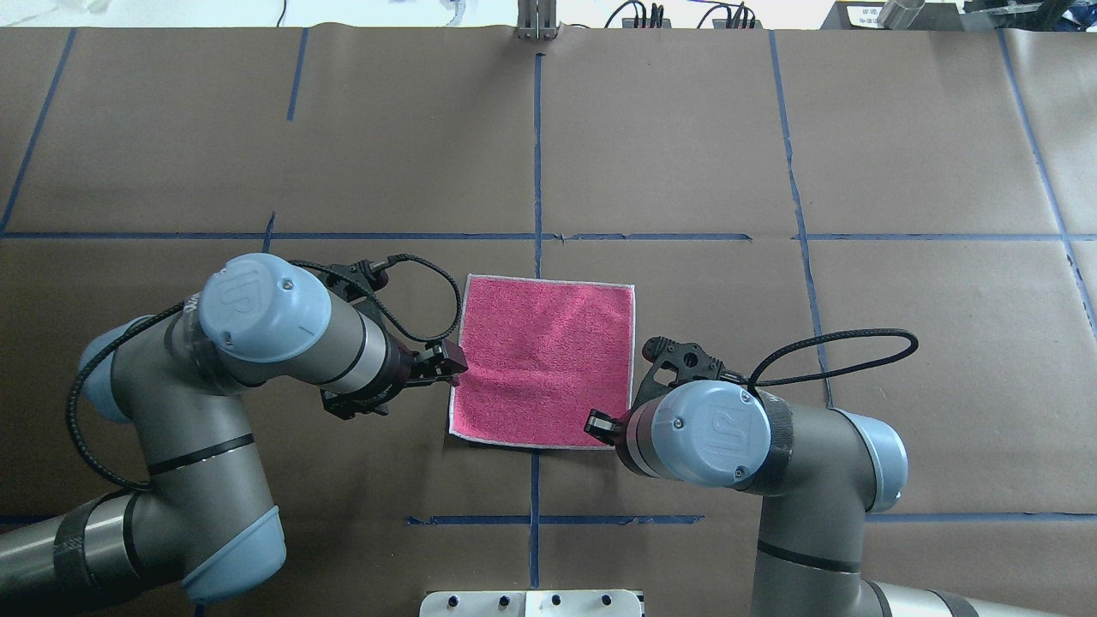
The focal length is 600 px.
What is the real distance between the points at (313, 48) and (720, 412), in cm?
94.4
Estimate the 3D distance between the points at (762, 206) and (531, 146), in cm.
37.1
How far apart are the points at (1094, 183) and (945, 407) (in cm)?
46.8
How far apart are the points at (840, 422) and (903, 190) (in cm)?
63.1
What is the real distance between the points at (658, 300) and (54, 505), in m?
0.828
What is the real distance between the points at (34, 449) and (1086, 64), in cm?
170.7
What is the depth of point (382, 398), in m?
0.583
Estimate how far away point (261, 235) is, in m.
0.893
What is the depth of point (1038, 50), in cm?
102.9
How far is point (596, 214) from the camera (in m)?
0.909
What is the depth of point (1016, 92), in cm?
99.5
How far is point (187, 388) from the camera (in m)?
0.443
